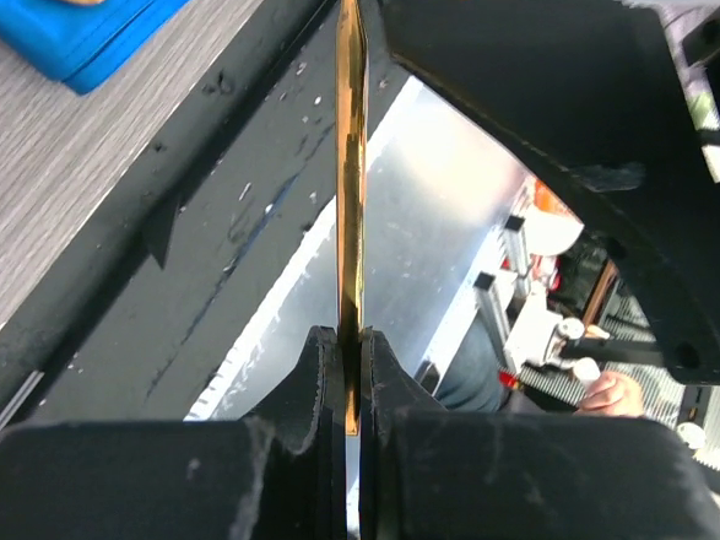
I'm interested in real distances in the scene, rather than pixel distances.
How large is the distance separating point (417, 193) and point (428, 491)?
499 millimetres

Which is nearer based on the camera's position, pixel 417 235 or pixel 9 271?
pixel 9 271

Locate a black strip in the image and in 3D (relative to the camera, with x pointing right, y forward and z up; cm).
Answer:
(152,246), at (-12.3, 28.5, 1.4)

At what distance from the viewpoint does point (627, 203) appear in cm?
11.2

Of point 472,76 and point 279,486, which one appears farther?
point 472,76

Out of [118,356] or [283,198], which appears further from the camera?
[283,198]

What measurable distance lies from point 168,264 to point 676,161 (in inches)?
10.40

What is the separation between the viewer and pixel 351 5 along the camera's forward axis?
4.06 inches

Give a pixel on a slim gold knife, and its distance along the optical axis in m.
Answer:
[350, 158], 0.112 m

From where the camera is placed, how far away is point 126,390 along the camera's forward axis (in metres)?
0.30

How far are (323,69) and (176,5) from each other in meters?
0.14

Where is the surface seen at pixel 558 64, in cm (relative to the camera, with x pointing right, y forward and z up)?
(4.8, 11.6, 5.0)

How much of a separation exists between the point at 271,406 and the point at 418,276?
0.52 m

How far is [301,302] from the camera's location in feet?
1.35

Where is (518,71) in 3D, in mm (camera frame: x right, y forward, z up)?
(38, 115, 48)

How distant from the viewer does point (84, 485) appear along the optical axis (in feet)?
0.10

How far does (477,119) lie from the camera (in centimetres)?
11.5

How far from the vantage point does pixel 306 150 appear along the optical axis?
0.36 meters

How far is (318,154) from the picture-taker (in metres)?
0.37
